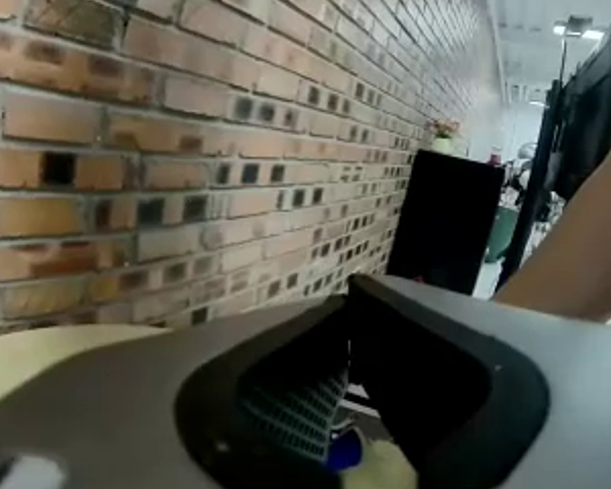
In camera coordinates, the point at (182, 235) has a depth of 0.53 meters.
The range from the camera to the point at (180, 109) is 0.42 meters.
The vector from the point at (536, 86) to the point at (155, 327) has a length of 4.99 meters.
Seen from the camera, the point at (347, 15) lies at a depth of 0.59 meters.
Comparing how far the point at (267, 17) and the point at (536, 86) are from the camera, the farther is the point at (536, 86).
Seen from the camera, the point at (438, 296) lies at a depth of 0.10 meters.
